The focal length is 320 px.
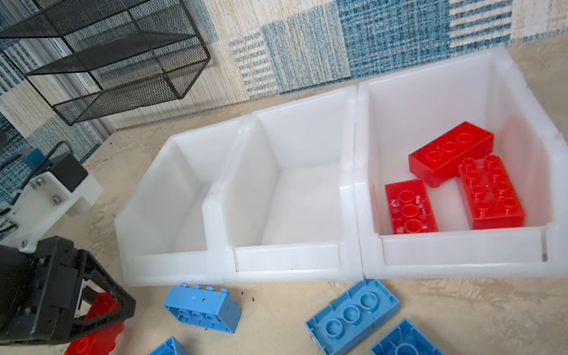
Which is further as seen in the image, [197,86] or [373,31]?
[197,86]

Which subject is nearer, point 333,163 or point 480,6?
point 333,163

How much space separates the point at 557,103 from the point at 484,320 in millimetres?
236

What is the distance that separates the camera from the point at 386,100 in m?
0.333

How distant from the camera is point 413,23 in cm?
49.0

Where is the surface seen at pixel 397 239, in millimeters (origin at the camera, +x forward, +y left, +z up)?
(229, -77, -41)

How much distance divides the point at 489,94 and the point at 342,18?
27.5cm

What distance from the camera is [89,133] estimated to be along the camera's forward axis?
807 mm

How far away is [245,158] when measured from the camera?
12.88 inches

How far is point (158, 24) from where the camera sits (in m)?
0.604

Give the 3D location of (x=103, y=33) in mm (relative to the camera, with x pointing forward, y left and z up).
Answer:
(648, 364, 267)

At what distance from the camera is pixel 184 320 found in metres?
0.294

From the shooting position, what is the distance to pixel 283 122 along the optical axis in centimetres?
36.8

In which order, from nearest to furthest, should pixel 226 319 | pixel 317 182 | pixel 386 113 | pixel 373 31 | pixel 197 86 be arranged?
pixel 226 319 → pixel 386 113 → pixel 317 182 → pixel 373 31 → pixel 197 86

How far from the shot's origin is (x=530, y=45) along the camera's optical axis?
42.5 cm

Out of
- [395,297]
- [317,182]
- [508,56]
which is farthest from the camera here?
[317,182]

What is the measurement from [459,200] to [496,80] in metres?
0.095

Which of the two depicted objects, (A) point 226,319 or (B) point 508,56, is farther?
(B) point 508,56

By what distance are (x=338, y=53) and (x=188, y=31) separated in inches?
10.56

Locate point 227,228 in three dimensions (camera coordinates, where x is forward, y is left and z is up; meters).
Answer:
(0.277, 0.050, -0.042)

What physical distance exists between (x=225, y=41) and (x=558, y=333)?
1.868ft

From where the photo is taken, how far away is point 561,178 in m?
0.196

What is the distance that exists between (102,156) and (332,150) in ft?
1.838
